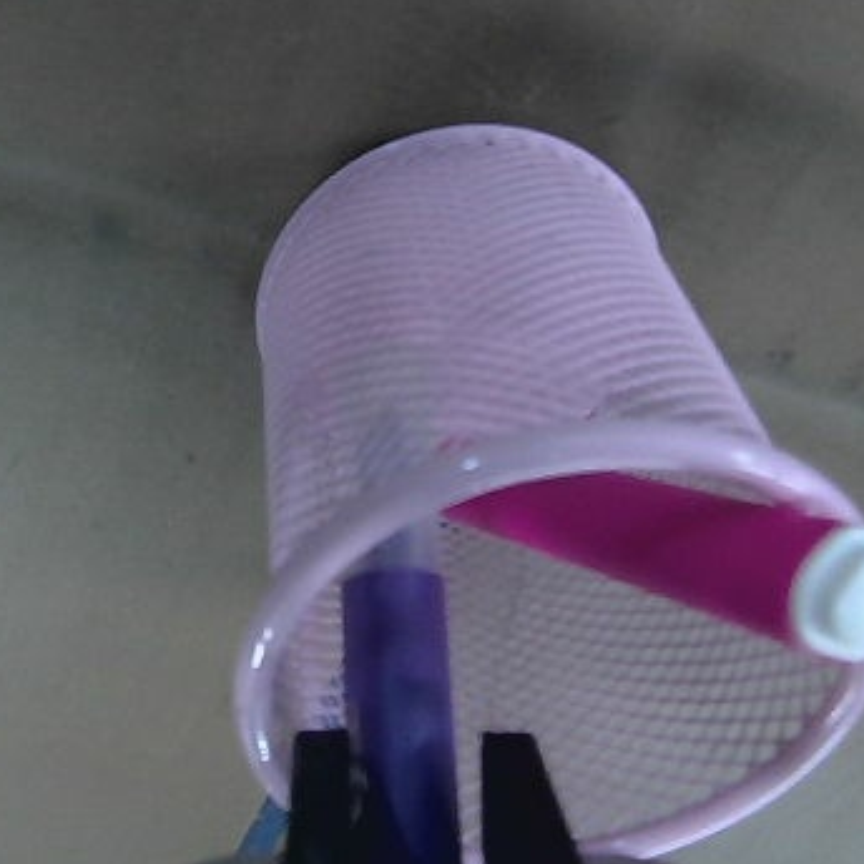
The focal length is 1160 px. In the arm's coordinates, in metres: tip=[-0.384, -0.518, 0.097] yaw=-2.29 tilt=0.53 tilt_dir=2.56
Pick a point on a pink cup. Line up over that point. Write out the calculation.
Pink cup: at (480, 292)
Where the gripper would land: (425, 789)
Offset right in the image ≈ 0.013 m
Offset up in the image ≈ 0.050 m
Image right, in the arm's axes = (cos(yaw), sin(yaw)) = (cos(-2.29), sin(-2.29)) = (-0.659, -0.752)
Image up, in the arm's axes = (-sin(yaw), cos(yaw)) = (0.752, -0.659)
Move = offset right * image right + offset up * image up = 0.013 * (-0.659, -0.752) + 0.050 * (0.752, -0.659) = (0.029, -0.043) m
Goal = tip + move = (-0.384, -0.518) + (0.029, -0.043) = (-0.355, -0.561) m
Length of the move = sqrt(0.029^2 + (-0.043)^2) = 0.052 m
Lined up before the move (within 0.02 m)? 0.052 >= 0.02, so no
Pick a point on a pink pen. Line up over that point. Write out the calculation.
Pink pen: at (656, 546)
Where the gripper would land: (425, 789)
Offset right in the image ≈ 0.032 m
Offset up in the image ≈ 0.030 m
Image right, in the arm's axes = (cos(yaw), sin(yaw)) = (cos(-2.29), sin(-2.29)) = (-0.659, -0.752)
Image up, in the arm's axes = (-sin(yaw), cos(yaw)) = (0.752, -0.659)
Move = offset right * image right + offset up * image up = 0.032 * (-0.659, -0.752) + 0.030 * (0.752, -0.659) = (0.001, -0.044) m
Goal = tip + move = (-0.384, -0.518) + (0.001, -0.044) = (-0.383, -0.562) m
Length of the move = sqrt(0.001^2 + (-0.044)^2) = 0.044 m
Lined up before the move (within 0.02 m)? 0.044 >= 0.02, so no
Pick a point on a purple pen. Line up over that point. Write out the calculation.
Purple pen: at (405, 681)
Where the gripper would land: (425, 789)
Offset right in the image ≈ -0.003 m
Offset up in the image ≈ 0.019 m
Image right, in the arm's axes = (cos(yaw), sin(yaw)) = (cos(-2.29), sin(-2.29)) = (-0.659, -0.752)
Image up, in the arm's axes = (-sin(yaw), cos(yaw)) = (0.752, -0.659)
Move = offset right * image right + offset up * image up = -0.003 * (-0.659, -0.752) + 0.019 * (0.752, -0.659) = (0.016, -0.010) m
Goal = tip + move = (-0.384, -0.518) + (0.016, -0.010) = (-0.368, -0.528) m
Length of the move = sqrt(0.016^2 + (-0.010)^2) = 0.019 m
Lined up before the move (within 0.02 m)? 0.019 < 0.02, so yes
